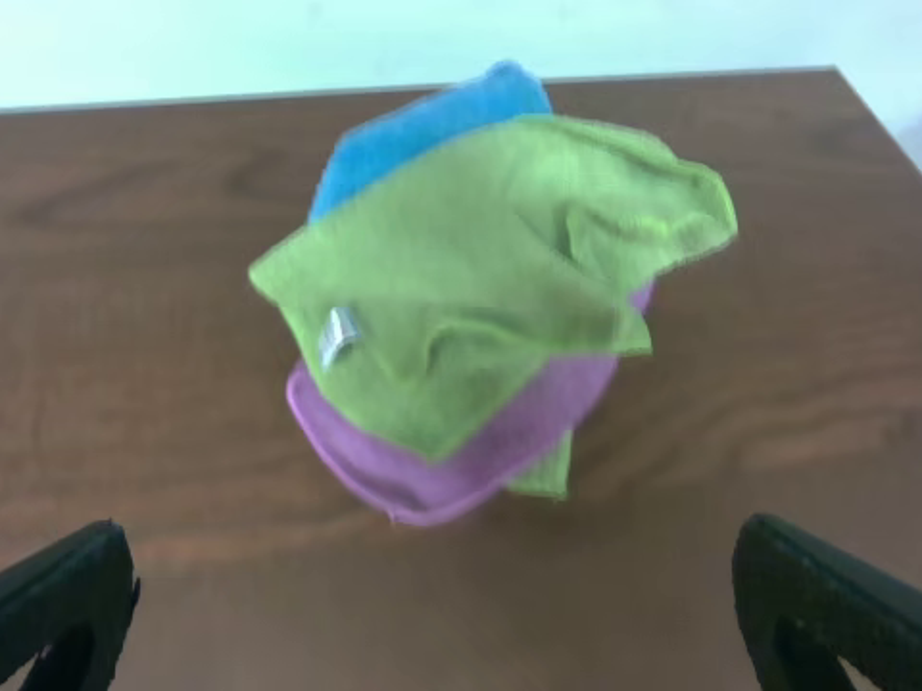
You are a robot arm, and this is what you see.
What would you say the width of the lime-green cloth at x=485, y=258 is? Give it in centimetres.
Somewhere near 12.0 centimetres.
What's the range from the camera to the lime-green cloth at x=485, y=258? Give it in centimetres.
About 29.3 centimetres.
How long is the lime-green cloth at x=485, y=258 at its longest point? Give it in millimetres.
245 millimetres or so.
